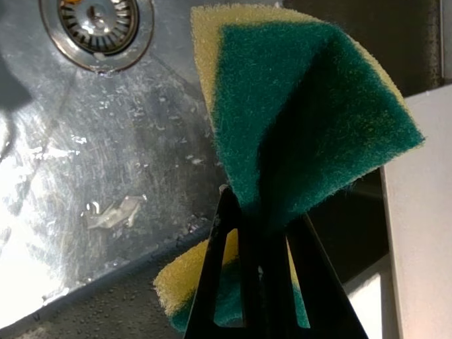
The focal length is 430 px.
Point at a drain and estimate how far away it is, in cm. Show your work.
Position in the image: (96, 10)
Edges: (43, 20), (152, 20)
Size in pixels = 152 − 43 = 109 px
Physical size ≈ 11.1 cm
Depth = focal length × physical size / size in pixels = 430 × 11.1 / 109 = 43.8 cm
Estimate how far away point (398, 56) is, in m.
0.446
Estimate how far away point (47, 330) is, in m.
0.422
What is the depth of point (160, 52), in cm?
47.1
